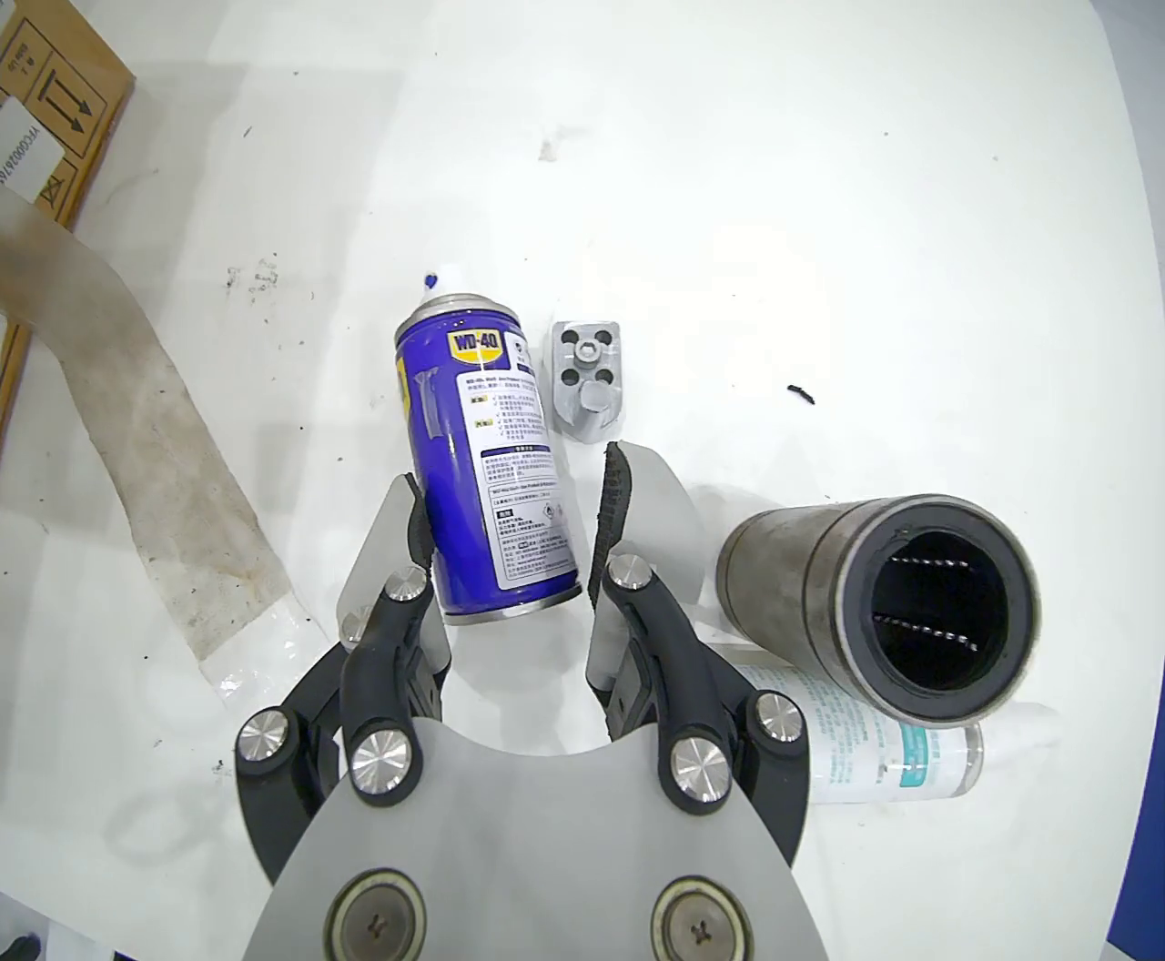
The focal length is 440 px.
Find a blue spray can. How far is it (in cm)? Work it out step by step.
Pixel: (483, 459)
Edges: (416, 468), (547, 441)
Size in the image = sqrt((547 - 416)^2 + (468 - 441)^2) = 134 px
Physical size: about 3.5 cm
Distance = focal length * physical size / size in the image = 440 * 3.5 / 134 = 11.5 cm
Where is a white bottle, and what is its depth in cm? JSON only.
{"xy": [863, 755], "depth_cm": 11.6}
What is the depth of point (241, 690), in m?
0.159
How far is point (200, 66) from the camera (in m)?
0.195
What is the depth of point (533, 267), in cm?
17.8
